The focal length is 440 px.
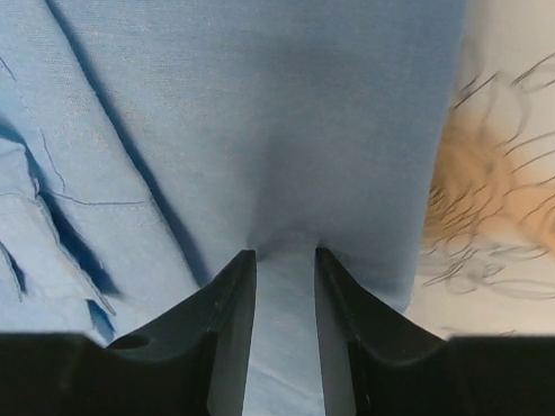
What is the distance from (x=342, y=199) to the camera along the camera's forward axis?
0.410ft

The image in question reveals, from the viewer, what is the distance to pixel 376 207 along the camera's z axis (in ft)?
0.404

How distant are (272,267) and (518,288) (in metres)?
0.079

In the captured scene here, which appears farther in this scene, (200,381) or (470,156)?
(470,156)

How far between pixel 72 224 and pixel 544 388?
178 mm

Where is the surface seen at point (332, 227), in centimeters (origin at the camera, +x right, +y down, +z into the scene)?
(1.7, 0.6, 13.4)

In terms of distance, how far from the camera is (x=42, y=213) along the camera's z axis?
0.178 metres

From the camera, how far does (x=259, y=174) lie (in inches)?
5.14

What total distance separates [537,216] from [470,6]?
0.058 metres

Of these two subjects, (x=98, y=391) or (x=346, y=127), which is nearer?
(x=98, y=391)

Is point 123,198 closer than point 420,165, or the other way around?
point 420,165

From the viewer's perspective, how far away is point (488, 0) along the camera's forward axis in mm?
81

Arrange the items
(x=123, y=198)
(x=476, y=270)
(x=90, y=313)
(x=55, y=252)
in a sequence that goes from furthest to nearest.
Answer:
(x=90, y=313) > (x=55, y=252) > (x=123, y=198) > (x=476, y=270)

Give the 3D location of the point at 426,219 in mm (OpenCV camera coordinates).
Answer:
(42, 3, 124)

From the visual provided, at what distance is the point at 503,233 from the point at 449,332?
5.4 centimetres

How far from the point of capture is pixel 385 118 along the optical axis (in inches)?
4.11

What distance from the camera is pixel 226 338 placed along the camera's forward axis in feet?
0.279

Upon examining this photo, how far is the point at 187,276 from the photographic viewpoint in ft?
0.580

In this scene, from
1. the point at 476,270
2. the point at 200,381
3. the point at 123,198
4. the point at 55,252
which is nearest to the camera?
the point at 200,381

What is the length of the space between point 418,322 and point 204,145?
0.098m

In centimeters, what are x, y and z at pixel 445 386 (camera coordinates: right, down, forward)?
(1.4, 1.4, 3.5)

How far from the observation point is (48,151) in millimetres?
153

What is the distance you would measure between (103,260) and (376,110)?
13.6 centimetres
